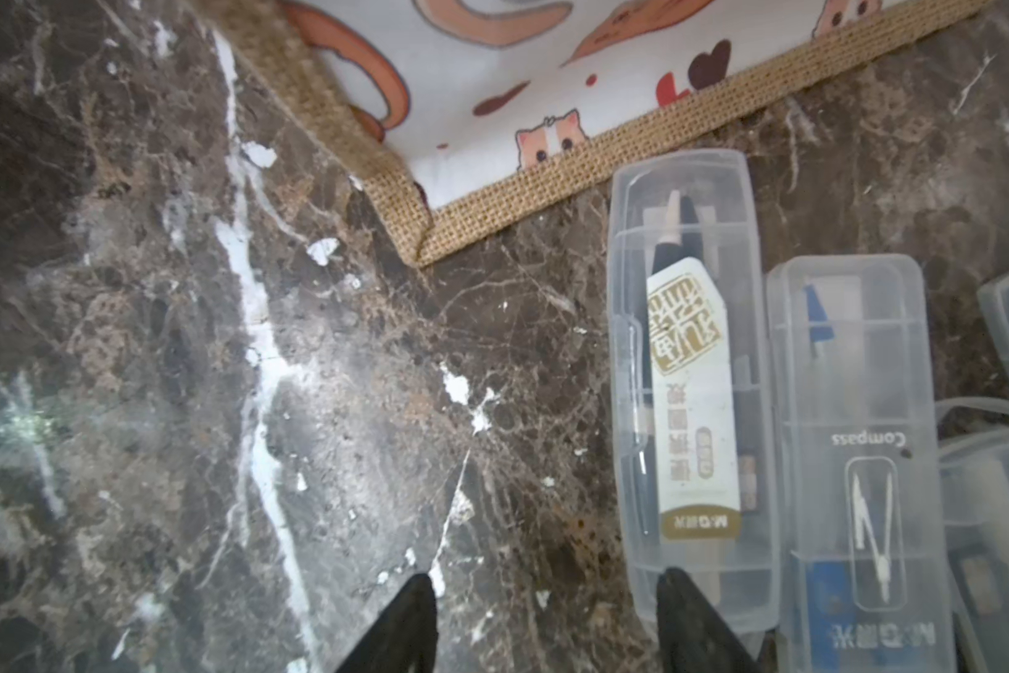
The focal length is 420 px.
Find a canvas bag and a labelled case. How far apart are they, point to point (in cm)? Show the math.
Canvas bag: pixel (479, 102), depth: about 10.2 cm
Labelled case: pixel (866, 644), depth: about 11.5 cm
Difference in the image plane: about 16.9 cm
Depth difference = 11.5 - 10.2 = 1.3 cm
Straight-line distance = sqrt(difference in the image plane^2 + depth difference^2) = sqrt(16.9^2 + 1.3^2) = 16.9 cm
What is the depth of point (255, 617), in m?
0.132
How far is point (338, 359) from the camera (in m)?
0.138
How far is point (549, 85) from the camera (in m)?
0.114
